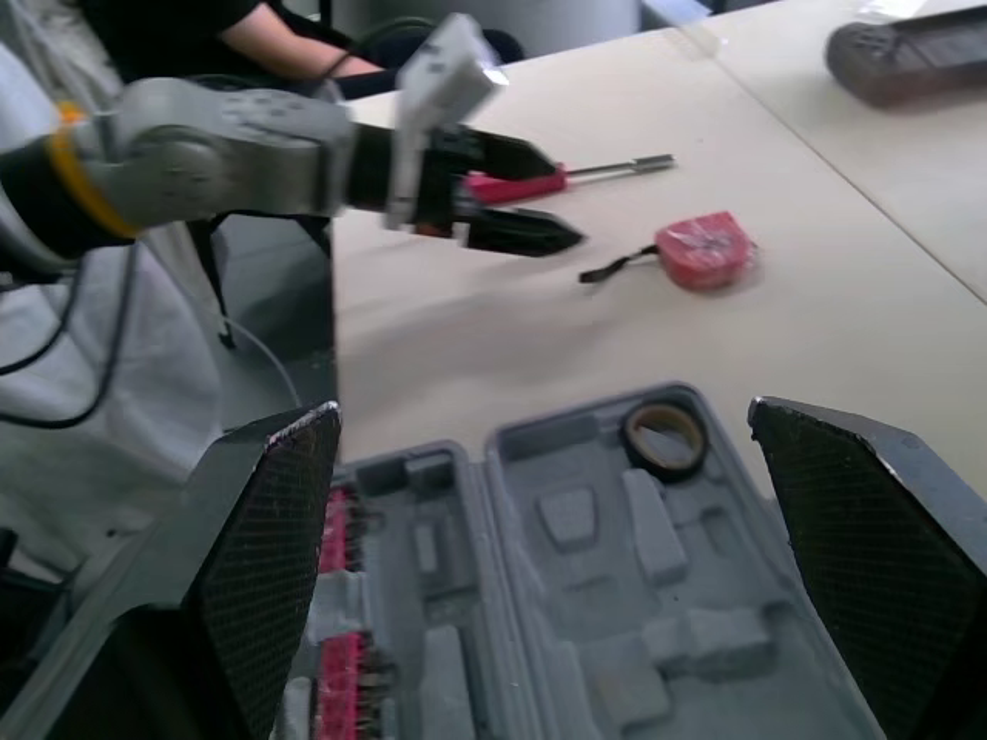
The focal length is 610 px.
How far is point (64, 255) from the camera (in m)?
0.32
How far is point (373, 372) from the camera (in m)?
0.40
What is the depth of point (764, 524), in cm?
27.2
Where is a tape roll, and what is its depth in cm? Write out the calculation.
Position in the image: (653, 417)
Endpoints: (626, 417), (702, 461)
Apparent size = √((702 − 626)² + (461 − 417)²) = 88 px
True size ≈ 4.4 cm
Depth = focal length × true size / apparent size = 610 × 4.4 / 88 = 30.5 cm
